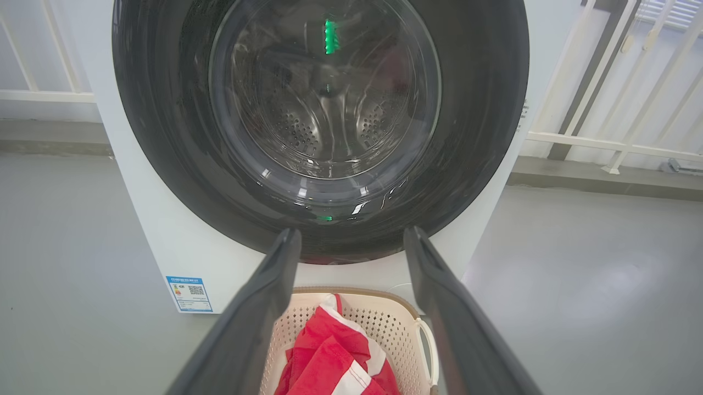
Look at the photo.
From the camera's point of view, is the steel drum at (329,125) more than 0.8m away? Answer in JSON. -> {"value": false}
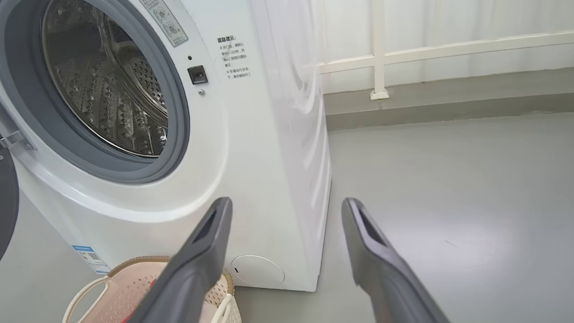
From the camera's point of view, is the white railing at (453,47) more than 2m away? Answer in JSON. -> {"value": false}
